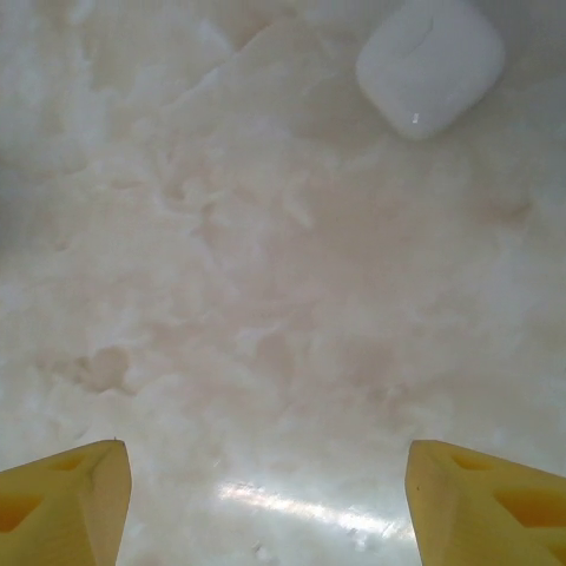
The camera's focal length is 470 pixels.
[request] In the end effector's frame, what is the left/right and up/down move toward the glossy rounded-square white box @ 430,65, in inches?
[reply] right: 2.3 inches / up: 2.9 inches
[request] How far ahead of the fingertips, along the gripper's axis, is the glossy rounded-square white box @ 430,65, in inches?
[reply] approximately 4.4 inches
